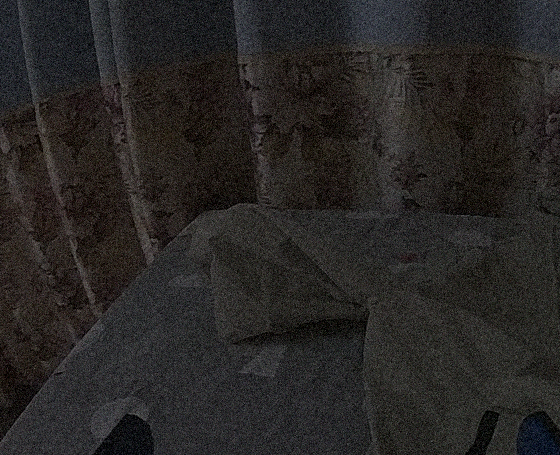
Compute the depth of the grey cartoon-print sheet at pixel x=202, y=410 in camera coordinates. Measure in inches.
13.9 inches.
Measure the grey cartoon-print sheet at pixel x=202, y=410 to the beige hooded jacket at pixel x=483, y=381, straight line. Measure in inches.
9.2 inches.
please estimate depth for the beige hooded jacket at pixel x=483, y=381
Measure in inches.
11.6 inches.
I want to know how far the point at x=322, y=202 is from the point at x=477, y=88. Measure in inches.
12.8 inches.
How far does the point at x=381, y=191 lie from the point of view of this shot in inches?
26.7 inches.
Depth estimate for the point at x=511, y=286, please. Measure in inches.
15.9 inches.
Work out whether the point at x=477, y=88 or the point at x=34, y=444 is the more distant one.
The point at x=477, y=88.
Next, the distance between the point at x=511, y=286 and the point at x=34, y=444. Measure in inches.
19.4 inches.
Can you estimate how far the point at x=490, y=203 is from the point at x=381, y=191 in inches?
8.5 inches.
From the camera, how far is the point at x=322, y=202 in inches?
30.1 inches.
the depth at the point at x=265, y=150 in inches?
26.8 inches.
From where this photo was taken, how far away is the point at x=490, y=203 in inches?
28.4 inches.
